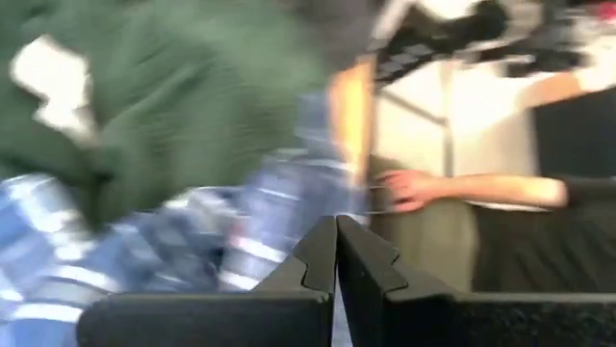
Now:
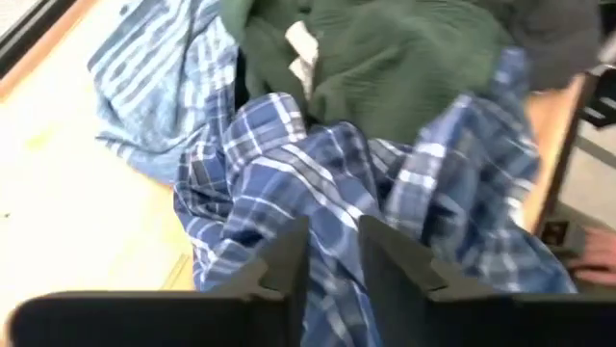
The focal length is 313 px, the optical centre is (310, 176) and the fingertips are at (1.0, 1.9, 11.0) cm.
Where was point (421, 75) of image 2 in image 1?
[230, 96]
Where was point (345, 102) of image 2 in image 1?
[144, 146]
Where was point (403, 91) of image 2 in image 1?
[214, 117]
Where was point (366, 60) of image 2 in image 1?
[159, 83]
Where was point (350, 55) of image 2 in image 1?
[138, 77]
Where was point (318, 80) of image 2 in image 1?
[102, 117]
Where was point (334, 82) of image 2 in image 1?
[125, 120]
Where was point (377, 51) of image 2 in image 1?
[171, 71]
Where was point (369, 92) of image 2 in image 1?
[171, 125]
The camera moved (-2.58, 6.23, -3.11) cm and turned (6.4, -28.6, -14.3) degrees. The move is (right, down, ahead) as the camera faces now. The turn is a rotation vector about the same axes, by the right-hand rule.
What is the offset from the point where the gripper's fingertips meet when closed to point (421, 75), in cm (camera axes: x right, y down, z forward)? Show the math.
Match in image 1: (230, 96)
Lens distortion: small
With the camera's turn undone = (230, 96) rotated by (-6.4, 28.6, 14.3) degrees = (406, 135)
Parallax in y = 135 - 75 = 60 px
Pixels from centre = 135 - 176 = -41 px
Depth = (focal length * move down - pixels from centre * move ahead) / parallax = (313 * 6.23 - (-41) * (-3.11)) / 60 = (1949.99 - 127.51) / 60 = 1822.48 / 60 = 30.4 cm
Right of the camera = (x - centre x) * depth / focal length = (421 - 310) * 30.4 / 313 = 10.8 cm
Down from the camera = (y - centre y) * depth / focal length = (75 - 176) * 30.4 / 313 = -9.8 cm
From the fingertips = (right, down, depth) - fingertips = (10.8, -9.8, 30.4) - (1.0, 1.9, 11.0) = (9.8, -11.7, 19.4) cm
If I closed now, would that point be between the fingertips? no
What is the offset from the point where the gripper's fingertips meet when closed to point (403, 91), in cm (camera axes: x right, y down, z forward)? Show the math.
Match in image 1: (214, 117)
Lens distortion: small
With the camera's turn undone = (214, 117) rotated by (-6.4, 28.6, 14.3) degrees = (385, 152)
Parallax in y = 152 - 91 = 61 px
Pixels from centre = 152 - 176 = -24 px
Depth = (focal length * move down - pixels from centre * move ahead) / parallax = (313 * 6.23 - (-24) * (-3.11)) / 61 = (1949.99 - 74.64) / 61 = 1875.35 / 61 = 30.7 cm
Right of the camera = (x - centre x) * depth / focal length = (403 - 310) * 30.7 / 313 = 9.1 cm
Down from the camera = (y - centre y) * depth / focal length = (91 - 176) * 30.7 / 313 = -8.3 cm
From the fingertips = (right, down, depth) - fingertips = (9.1, -8.3, 30.7) - (1.0, 1.9, 11.0) = (8.1, -10.2, 19.7) cm
If I closed now, would that point be between the fingertips? no
